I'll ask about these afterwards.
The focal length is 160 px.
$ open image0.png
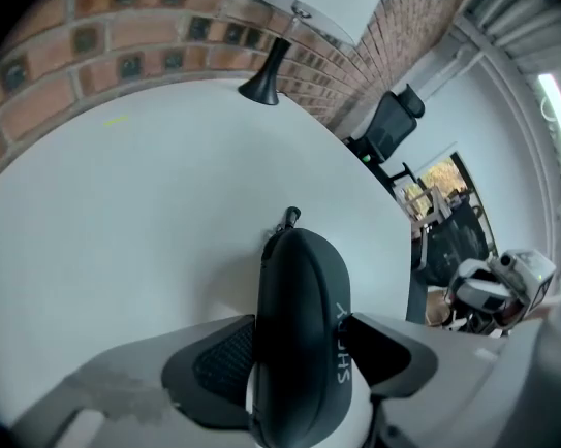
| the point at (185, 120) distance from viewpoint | 0.188 m. |
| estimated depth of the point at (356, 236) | 0.215 m. |
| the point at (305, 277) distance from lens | 0.099 m. |
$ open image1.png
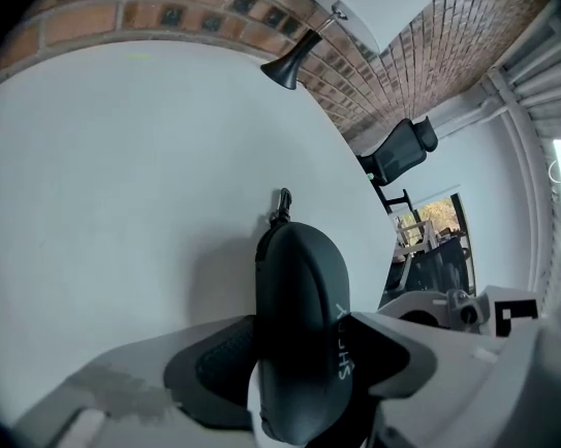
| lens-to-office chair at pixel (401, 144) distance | 0.956 m. |
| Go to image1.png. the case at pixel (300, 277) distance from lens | 0.098 m. |
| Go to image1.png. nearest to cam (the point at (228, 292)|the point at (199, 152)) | The point at (228, 292). |
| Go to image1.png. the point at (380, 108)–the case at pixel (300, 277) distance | 1.420 m. |
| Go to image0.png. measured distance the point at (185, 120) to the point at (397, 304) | 0.425 m. |
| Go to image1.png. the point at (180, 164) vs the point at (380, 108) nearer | The point at (180, 164). |
